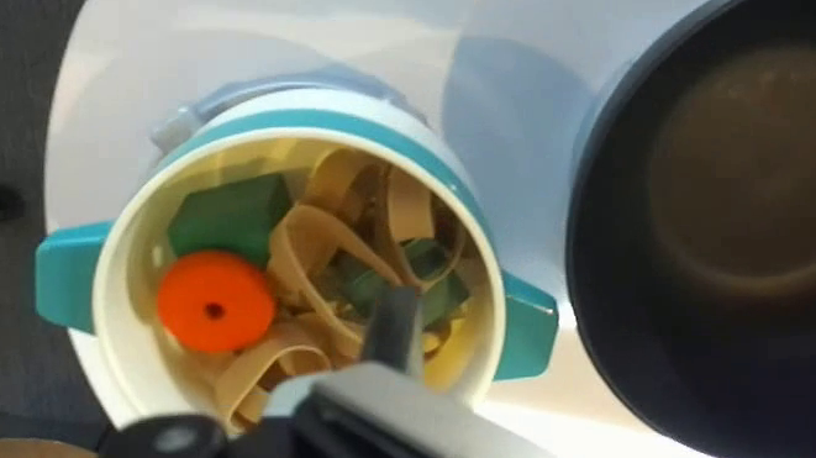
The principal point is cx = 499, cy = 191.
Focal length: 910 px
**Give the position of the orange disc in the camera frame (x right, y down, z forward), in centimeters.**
(-9.0, 3.0, 28.7)

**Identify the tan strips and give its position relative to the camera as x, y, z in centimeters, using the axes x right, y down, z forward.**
(-2.6, 0.5, 27.3)

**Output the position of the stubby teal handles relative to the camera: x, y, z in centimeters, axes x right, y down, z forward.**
(1.0, 4.3, 28.7)

